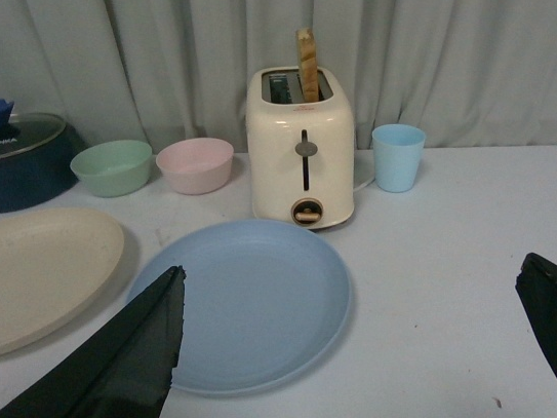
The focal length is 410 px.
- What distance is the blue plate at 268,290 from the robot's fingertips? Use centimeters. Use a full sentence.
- Right now, the blue plate at 268,290 is 35.8 centimetres from the gripper tips.
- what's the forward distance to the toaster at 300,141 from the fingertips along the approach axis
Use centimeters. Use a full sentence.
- The fingertips would draw even with the toaster at 300,141 after a forward move of 34.4 centimetres.
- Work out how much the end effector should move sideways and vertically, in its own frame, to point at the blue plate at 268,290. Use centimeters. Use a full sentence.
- The in-plane displacement from the gripper axis to the blue plate at 268,290 amounts to 4.6 centimetres to the left and 25.7 centimetres down.
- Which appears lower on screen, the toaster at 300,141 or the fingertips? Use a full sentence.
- In the photo, the fingertips appear lower than the toaster at 300,141.
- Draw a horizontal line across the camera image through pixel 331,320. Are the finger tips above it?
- Yes.
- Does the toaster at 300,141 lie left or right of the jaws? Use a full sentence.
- To bring the tool in line with the toaster at 300,141, nudge it left.
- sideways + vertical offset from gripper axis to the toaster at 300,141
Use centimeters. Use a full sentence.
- In the gripper's own frame, pointing the fingers straight at the toaster at 300,141 calls for a shift of 1.2 centimetres to the left and 12.7 centimetres down.
